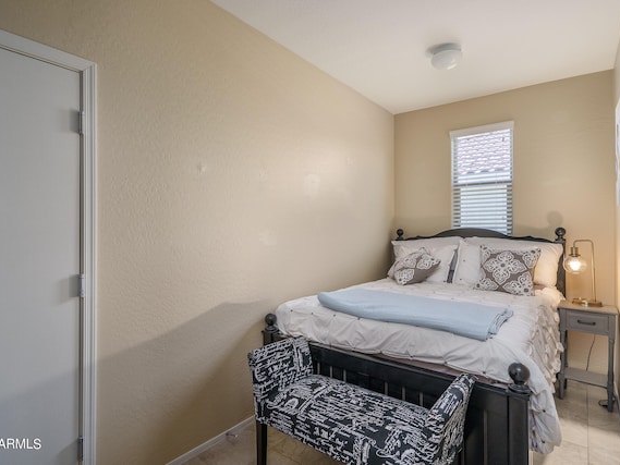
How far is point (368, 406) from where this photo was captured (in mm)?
1659

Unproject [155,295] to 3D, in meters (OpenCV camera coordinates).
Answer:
(-0.84, 0.34, 1.92)

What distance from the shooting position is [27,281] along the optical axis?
1.47 meters

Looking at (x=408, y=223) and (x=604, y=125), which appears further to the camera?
(x=408, y=223)

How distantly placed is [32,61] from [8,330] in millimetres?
1108

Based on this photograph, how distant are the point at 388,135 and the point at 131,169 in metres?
3.15

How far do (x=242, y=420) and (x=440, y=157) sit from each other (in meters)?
3.28

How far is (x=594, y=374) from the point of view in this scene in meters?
2.79

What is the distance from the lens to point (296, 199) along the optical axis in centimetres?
287

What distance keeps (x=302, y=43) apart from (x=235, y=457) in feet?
9.34

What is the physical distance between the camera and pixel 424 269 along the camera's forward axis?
10.7 feet

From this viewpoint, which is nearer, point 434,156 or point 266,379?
point 266,379

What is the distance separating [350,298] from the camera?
7.79 feet

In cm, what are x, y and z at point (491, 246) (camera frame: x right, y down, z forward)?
(169, 13, 326)

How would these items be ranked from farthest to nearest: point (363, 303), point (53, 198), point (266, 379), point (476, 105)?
point (476, 105) > point (363, 303) > point (266, 379) > point (53, 198)

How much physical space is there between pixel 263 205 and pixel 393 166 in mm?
2324

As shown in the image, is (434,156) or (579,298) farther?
(434,156)

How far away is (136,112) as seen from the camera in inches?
72.6

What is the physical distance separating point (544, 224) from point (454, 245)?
84 cm

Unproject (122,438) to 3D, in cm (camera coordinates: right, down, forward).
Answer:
(-94, 103, 178)

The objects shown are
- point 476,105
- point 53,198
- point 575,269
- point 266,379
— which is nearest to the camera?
point 53,198

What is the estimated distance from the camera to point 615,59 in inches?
112

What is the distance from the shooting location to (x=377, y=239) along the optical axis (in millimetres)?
3984
